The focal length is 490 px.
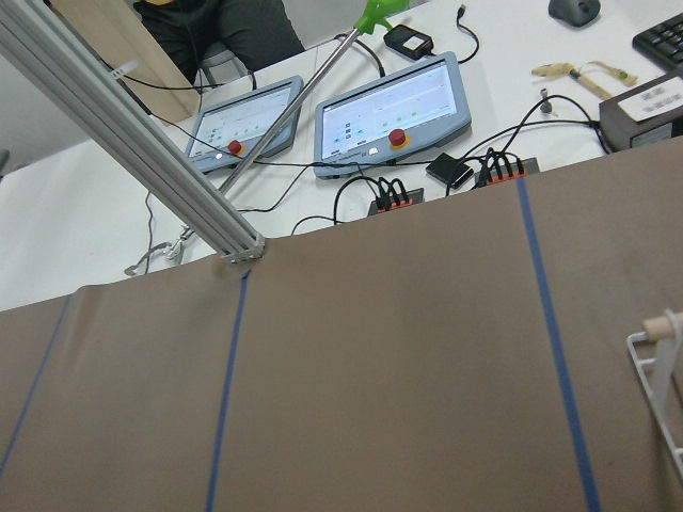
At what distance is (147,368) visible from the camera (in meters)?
0.712

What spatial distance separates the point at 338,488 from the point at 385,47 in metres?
0.920

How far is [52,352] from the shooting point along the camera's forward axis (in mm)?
830

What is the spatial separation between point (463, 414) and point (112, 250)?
0.917 meters

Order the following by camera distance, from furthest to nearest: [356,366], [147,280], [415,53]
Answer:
[415,53], [147,280], [356,366]

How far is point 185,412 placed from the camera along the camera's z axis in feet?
2.099

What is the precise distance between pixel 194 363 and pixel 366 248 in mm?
284

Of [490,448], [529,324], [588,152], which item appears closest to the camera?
[490,448]

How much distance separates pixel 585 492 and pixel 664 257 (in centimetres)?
24.0

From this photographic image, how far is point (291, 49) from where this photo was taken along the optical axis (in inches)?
56.41

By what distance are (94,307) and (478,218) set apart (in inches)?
25.68

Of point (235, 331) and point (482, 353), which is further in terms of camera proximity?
point (235, 331)

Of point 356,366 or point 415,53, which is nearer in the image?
point 356,366

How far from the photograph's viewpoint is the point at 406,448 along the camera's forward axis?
0.493 meters

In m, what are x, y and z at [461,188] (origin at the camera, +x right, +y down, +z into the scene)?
(0.187, -0.104, 0.778)

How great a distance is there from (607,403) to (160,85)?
3.953 ft

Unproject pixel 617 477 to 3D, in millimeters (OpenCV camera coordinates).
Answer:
(227, 184, 406)

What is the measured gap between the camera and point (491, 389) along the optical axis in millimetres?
488

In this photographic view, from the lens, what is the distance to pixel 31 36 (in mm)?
457

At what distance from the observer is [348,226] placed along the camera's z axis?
0.694 m

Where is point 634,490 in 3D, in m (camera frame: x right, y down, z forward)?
(0.235, 0.190, 0.396)

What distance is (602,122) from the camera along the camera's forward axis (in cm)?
68.5

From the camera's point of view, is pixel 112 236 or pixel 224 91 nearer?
pixel 112 236
